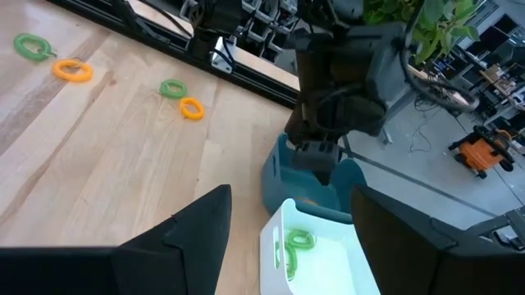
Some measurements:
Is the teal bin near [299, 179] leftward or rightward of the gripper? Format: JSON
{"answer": "right"}
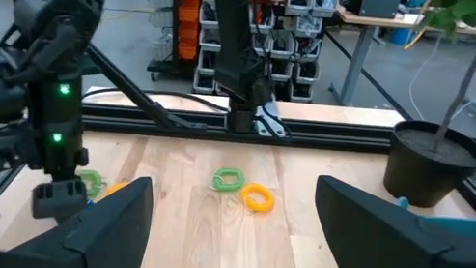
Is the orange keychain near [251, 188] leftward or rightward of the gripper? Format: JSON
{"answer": "right"}
